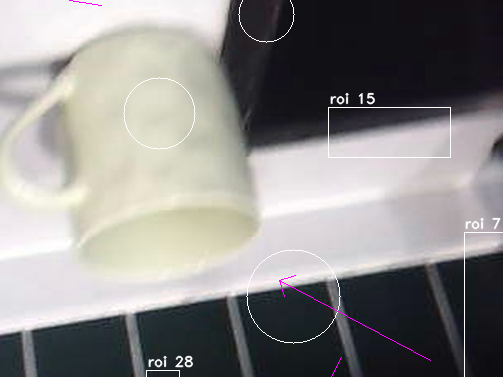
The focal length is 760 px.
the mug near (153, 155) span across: 5 in
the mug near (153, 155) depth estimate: 12 in
